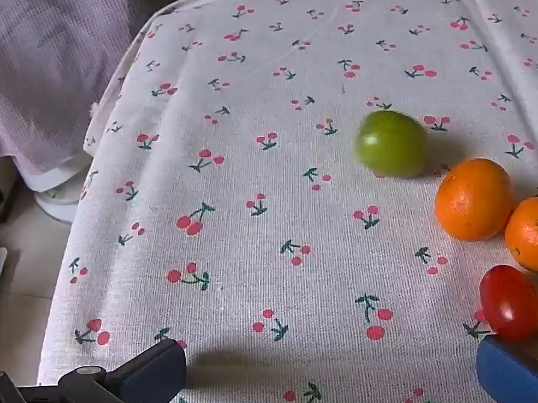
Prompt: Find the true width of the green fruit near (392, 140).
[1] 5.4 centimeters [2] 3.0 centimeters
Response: 2

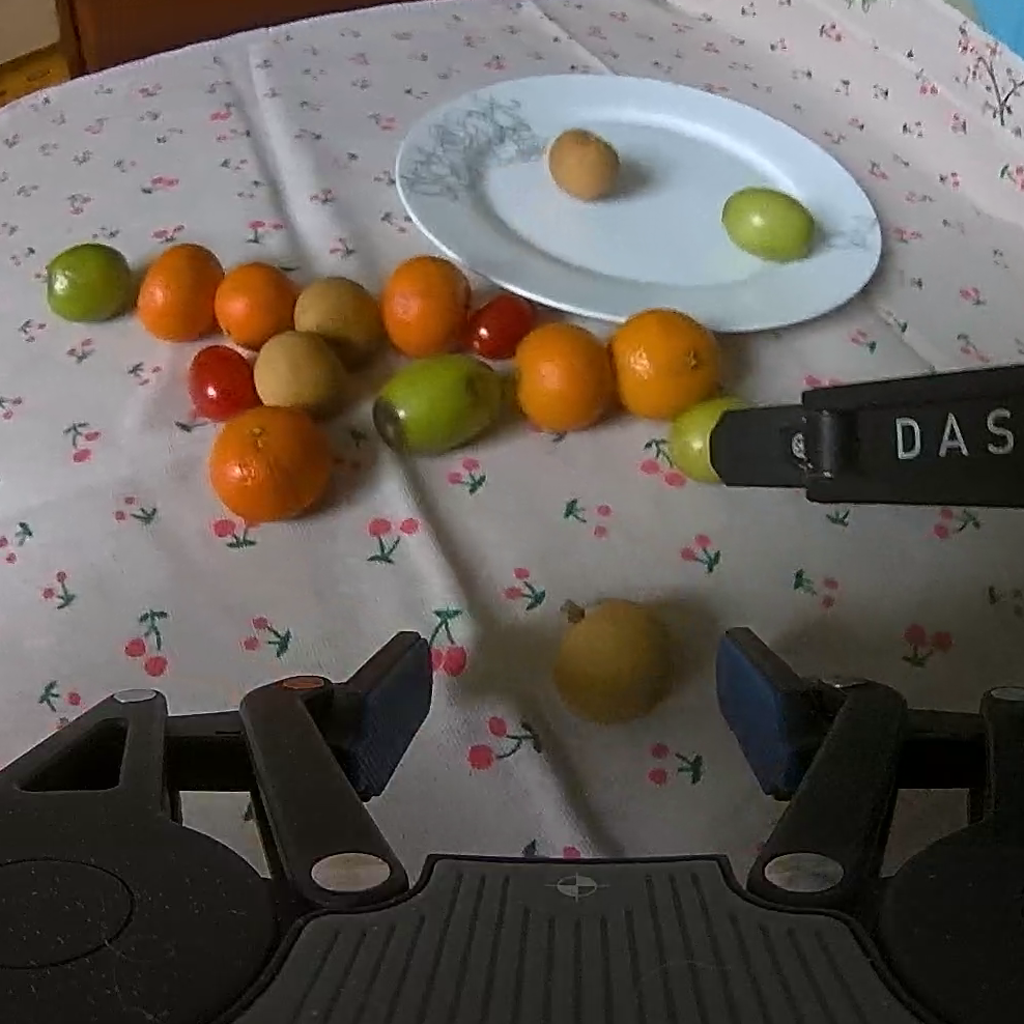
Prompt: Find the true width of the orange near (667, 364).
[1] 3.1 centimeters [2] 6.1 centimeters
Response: 1

